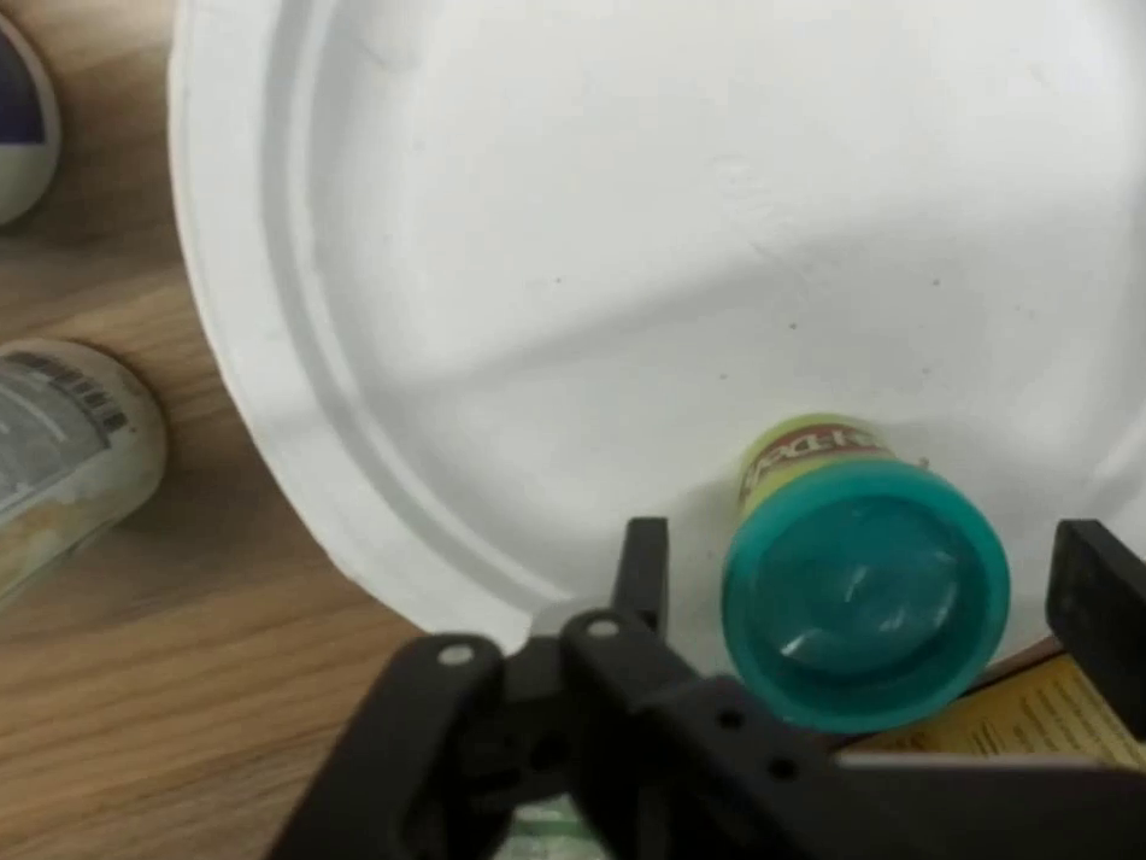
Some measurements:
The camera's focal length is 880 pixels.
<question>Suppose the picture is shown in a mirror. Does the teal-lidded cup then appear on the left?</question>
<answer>yes</answer>
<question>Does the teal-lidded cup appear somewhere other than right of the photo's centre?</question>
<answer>no</answer>
